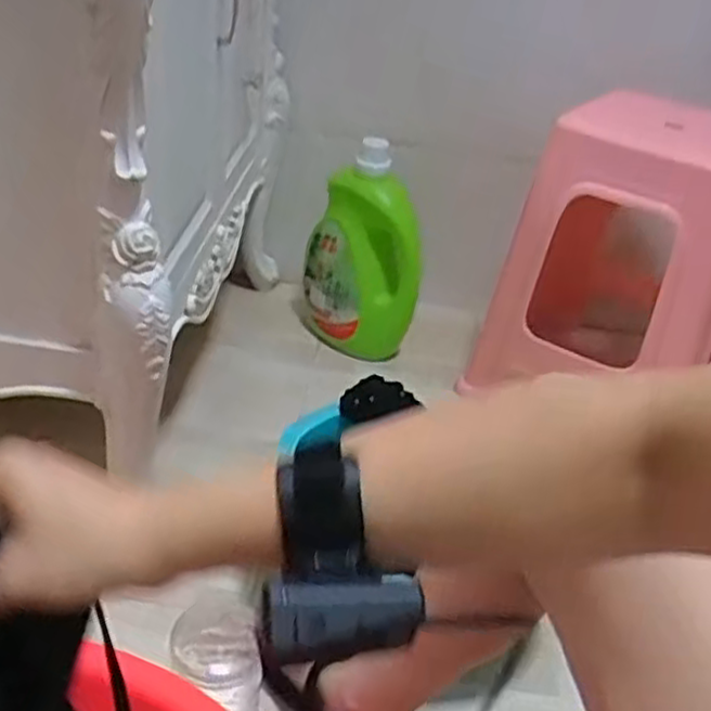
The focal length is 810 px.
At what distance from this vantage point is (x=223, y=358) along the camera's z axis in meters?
1.422

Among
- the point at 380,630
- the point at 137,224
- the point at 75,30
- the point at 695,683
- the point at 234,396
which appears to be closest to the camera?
the point at 380,630

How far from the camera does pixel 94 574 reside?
34.5 cm

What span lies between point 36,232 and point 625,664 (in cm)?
65.4

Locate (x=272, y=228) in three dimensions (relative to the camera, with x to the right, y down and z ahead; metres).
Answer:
(-0.162, -0.248, 1.580)

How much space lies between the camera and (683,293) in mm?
1334

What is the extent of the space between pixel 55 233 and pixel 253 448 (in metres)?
0.539

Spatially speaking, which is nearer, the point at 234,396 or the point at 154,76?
the point at 154,76

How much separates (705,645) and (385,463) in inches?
9.94

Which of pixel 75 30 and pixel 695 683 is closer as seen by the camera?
pixel 695 683

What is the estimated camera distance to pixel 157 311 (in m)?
0.795

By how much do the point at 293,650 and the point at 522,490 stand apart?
0.119 metres

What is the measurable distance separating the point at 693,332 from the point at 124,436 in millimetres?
1009

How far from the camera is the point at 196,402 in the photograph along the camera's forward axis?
4.219 ft

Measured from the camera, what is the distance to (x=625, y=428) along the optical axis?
339mm

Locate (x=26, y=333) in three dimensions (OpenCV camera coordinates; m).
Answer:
(-0.357, -0.024, 0.874)

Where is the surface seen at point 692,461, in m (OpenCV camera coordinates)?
(0.139, 0.044, 0.336)

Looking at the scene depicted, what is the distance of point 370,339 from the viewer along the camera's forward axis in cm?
154.9

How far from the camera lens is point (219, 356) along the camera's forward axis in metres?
1.418

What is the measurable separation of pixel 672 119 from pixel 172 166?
0.733 m

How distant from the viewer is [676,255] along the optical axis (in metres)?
1.229

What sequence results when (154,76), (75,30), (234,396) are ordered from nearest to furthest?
(75,30) → (154,76) → (234,396)

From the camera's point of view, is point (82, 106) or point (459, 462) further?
point (82, 106)
